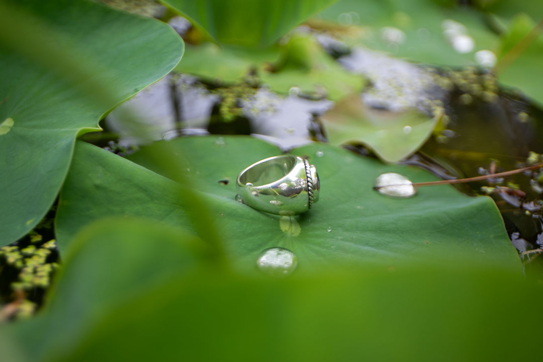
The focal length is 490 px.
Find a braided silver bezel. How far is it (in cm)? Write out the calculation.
Pixel: (309, 183)
Endpoints: (306, 159), (310, 207)
Apparent size = √((310 - 306)² + (207 - 159)²) = 48 px
Actual size ≈ 1.6 cm
Distance from the camera = focal length · actual size / apparent size = 490 · 1.6 / 48 = 16.3 cm
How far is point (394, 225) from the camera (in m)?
0.168
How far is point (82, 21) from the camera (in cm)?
18.8
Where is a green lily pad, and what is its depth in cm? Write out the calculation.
Pixel: (254, 231)
Endpoints: (65, 182), (505, 234)
Apparent size = √((505 - 65)² + (234 - 182)²) = 443 px
Actual size ≈ 14.7 cm
Distance from the camera = focal length · actual size / apparent size = 490 · 14.7 / 443 = 16.3 cm
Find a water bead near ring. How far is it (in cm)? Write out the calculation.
Pixel: (277, 262)
Endpoints: (256, 261), (297, 262)
Apparent size = √((297 - 256)² + (262 - 261)²) = 41 px
Actual size ≈ 1.2 cm
Distance from the camera = focal length · actual size / apparent size = 490 · 1.2 / 41 = 14.3 cm
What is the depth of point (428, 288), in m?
0.099
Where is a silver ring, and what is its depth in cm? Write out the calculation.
Pixel: (279, 185)
Endpoints: (237, 185), (320, 185)
Apparent size = 320 - 237 = 83 px
Actual size ≈ 2.7 cm
Distance from the camera = focal length · actual size / apparent size = 490 · 2.7 / 83 = 15.9 cm
